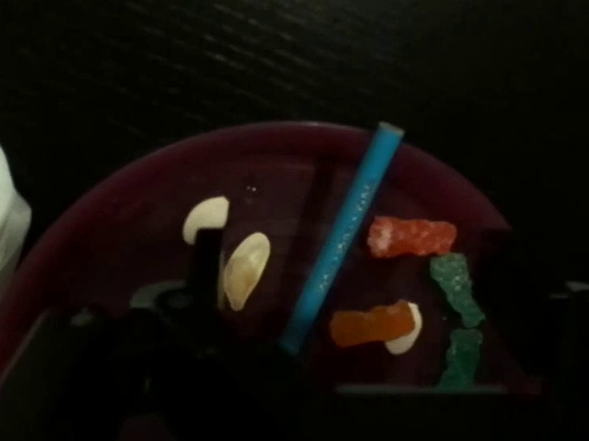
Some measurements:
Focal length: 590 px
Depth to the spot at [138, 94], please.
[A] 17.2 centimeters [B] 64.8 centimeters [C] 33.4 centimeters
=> [A] 17.2 centimeters
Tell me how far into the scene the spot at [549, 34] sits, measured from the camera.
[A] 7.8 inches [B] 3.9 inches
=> [A] 7.8 inches
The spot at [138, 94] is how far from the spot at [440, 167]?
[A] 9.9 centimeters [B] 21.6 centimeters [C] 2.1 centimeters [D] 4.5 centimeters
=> [A] 9.9 centimeters
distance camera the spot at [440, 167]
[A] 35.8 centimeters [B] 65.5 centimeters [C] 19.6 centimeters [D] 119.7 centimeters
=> [C] 19.6 centimeters
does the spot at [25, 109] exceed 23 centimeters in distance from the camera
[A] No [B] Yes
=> [A] No
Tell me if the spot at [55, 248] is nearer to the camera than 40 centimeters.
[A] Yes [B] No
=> [A] Yes
